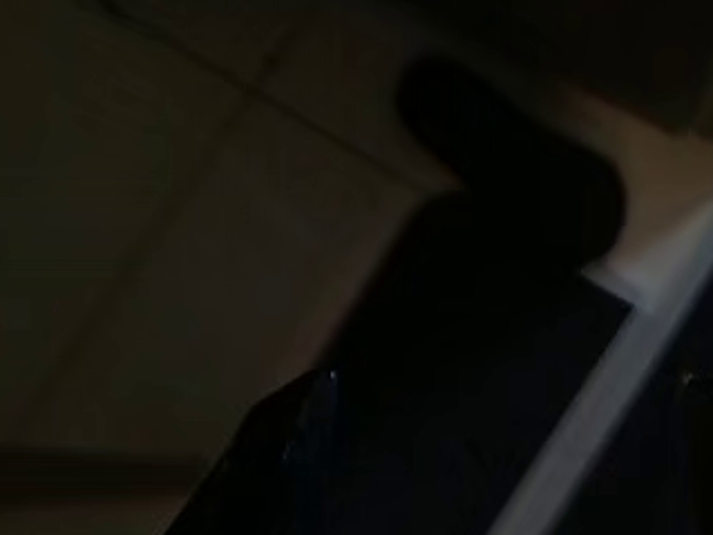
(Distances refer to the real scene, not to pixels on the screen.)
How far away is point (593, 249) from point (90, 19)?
442 mm

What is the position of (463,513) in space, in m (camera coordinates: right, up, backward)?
(0.068, -0.154, -0.573)

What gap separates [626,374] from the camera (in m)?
0.572

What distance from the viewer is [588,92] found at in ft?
2.026

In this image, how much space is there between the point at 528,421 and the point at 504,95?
0.222m

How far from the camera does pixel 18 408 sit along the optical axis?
671 mm

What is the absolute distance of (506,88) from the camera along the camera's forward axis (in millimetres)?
628

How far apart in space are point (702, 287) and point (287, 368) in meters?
0.279

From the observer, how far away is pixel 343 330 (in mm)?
622

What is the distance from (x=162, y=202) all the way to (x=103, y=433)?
0.167 m

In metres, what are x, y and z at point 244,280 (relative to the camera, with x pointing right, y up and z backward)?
(-0.076, -0.009, -0.648)

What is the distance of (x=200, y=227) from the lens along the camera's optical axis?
2.188ft

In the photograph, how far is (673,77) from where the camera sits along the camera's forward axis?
20.50 inches

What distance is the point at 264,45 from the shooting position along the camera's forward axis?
0.691 metres

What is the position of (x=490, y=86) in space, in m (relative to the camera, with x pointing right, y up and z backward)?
(0.093, 0.126, -0.625)

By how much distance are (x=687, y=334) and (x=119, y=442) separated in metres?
0.385

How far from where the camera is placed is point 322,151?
659mm

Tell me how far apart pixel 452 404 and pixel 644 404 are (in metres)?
0.122
